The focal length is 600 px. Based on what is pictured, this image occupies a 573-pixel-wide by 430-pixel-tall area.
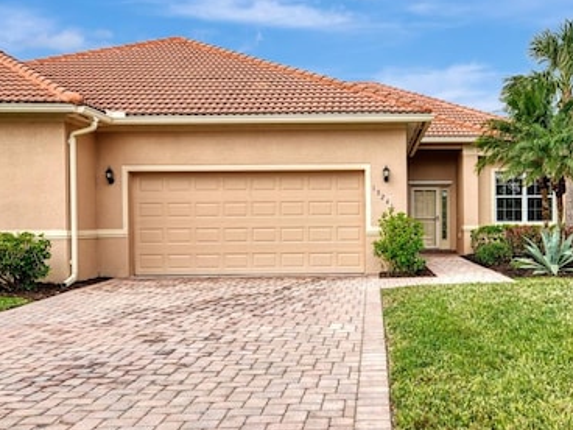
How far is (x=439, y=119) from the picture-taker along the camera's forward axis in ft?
63.0

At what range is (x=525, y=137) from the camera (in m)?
13.6

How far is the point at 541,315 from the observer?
708 cm

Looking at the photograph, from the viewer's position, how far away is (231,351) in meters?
6.36

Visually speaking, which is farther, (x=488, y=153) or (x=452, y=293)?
(x=488, y=153)

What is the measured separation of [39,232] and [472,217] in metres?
11.6

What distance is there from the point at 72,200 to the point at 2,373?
23.7 ft

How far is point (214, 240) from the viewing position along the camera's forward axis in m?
13.6

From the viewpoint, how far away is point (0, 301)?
1046 centimetres

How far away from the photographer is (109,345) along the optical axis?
22.8 ft

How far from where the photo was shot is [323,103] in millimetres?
13323

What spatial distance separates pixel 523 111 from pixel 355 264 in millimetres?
5484

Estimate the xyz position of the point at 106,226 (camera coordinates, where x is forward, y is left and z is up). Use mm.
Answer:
(13757, 3875, -262)

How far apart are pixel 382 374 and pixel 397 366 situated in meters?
0.20

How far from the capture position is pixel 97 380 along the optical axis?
18.0 feet

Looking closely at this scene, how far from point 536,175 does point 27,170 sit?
11.1 m

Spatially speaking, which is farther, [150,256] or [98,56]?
[98,56]

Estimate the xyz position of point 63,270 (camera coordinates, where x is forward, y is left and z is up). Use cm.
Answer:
(1270, 441, -111)

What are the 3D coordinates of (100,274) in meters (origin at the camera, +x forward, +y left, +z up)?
(13.84, 4.04, -1.33)

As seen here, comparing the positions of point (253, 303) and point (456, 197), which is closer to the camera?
point (253, 303)

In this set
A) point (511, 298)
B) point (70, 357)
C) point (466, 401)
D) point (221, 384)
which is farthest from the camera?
point (511, 298)

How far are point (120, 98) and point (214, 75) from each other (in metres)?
2.56

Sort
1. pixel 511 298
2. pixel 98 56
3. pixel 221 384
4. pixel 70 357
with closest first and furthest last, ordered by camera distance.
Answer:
pixel 221 384, pixel 70 357, pixel 511 298, pixel 98 56
